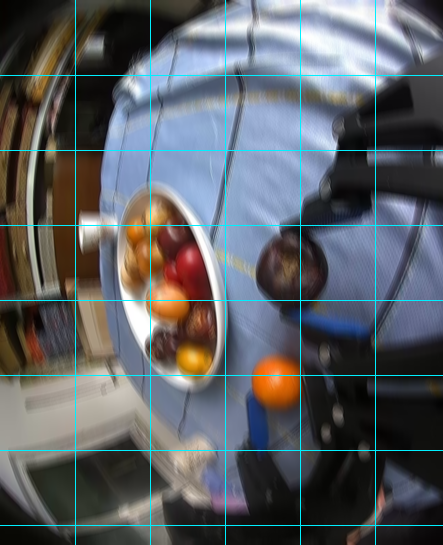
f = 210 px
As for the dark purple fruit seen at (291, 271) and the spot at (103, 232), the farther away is the spot at (103, 232).
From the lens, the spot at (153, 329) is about 32.1 centimeters away.
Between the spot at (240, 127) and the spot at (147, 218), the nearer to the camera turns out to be the spot at (240, 127).
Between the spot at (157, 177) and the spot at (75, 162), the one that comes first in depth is the spot at (157, 177).
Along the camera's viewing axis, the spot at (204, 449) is 29.7 centimeters out.
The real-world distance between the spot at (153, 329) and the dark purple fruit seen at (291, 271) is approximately 28.4 centimeters.
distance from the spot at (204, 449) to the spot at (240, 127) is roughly 50.4 centimeters
